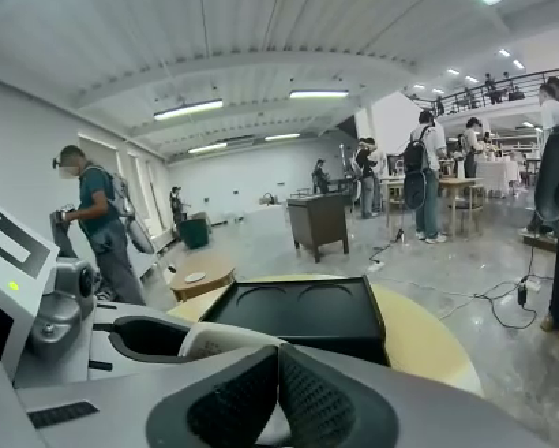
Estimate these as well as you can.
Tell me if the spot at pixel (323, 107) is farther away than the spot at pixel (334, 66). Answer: yes
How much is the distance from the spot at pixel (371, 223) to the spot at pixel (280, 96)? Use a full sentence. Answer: Going straight from the spot at pixel (371, 223) to the spot at pixel (280, 96) covers 3.27 metres.
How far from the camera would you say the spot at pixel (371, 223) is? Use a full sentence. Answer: The camera depth at the spot at pixel (371, 223) is 3.67 metres.
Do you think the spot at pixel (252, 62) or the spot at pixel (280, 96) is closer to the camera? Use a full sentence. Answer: Comparing the spot at pixel (252, 62) and the spot at pixel (280, 96), the smaller distance from the camera belongs to the spot at pixel (252, 62).
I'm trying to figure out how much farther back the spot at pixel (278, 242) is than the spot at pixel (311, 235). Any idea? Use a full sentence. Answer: The difference in camera distance, the spot at pixel (278, 242) minus the spot at pixel (311, 235), is 1.23 metres.
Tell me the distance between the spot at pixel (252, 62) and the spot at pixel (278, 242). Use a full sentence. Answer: Between the spot at pixel (252, 62) and the spot at pixel (278, 242), the distance is 2.86 metres.
